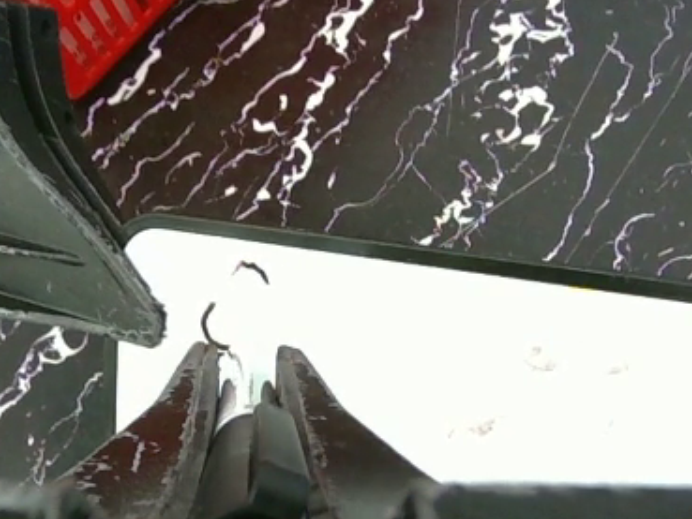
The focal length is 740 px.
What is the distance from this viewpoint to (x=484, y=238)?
1.245ft

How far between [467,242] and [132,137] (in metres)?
0.222

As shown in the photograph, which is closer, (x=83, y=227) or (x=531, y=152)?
(x=83, y=227)

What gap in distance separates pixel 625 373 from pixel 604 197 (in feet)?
0.660

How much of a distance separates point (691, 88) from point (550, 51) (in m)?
0.075

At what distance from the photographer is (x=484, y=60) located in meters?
0.435

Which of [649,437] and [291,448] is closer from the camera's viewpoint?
[291,448]

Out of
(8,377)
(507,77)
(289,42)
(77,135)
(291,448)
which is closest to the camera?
(291,448)

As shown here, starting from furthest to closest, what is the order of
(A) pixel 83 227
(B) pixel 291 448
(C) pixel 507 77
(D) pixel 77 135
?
(C) pixel 507 77 → (D) pixel 77 135 → (A) pixel 83 227 → (B) pixel 291 448

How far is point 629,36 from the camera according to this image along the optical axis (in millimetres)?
425

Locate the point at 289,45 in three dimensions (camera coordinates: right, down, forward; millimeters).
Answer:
(-37, -136, 470)

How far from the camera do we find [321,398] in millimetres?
126

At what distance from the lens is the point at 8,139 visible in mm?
218

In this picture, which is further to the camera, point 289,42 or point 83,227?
point 289,42

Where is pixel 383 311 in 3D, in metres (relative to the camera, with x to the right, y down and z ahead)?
(0.010, 0.015, 0.214)

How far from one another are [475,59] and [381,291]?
26.4 cm

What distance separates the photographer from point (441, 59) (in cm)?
44.1

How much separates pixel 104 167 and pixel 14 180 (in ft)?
0.749

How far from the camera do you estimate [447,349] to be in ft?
0.687

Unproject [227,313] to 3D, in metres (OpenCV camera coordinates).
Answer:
(-0.038, 0.018, 0.235)

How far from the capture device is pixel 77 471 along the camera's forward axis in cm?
9.1

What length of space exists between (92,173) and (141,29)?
0.269m

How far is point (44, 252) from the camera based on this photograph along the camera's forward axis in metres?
0.231
